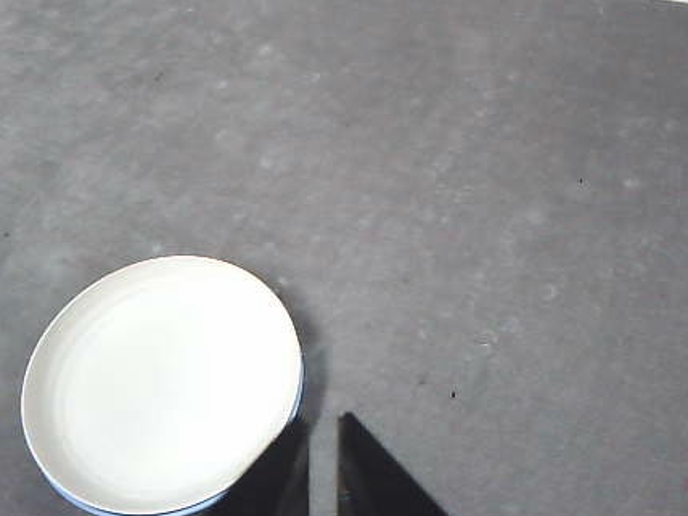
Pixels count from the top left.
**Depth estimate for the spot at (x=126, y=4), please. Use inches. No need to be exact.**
approximately 34 inches

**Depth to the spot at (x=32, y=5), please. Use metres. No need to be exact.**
approximately 0.89 metres

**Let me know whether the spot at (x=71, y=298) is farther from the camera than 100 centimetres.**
no

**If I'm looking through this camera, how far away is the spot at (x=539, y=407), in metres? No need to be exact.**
approximately 0.51 metres

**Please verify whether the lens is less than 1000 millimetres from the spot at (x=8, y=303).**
yes

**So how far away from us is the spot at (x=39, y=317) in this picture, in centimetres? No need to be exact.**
approximately 60 centimetres

